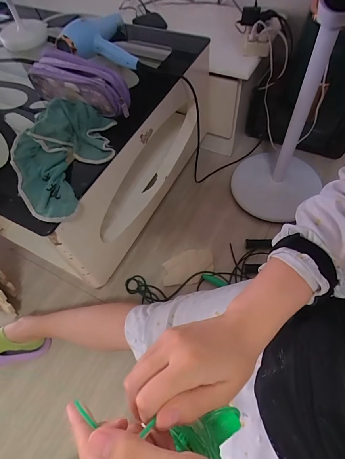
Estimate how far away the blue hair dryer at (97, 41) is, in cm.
71.0
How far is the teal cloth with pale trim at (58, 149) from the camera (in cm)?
55.7
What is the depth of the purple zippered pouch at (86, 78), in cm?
59.8
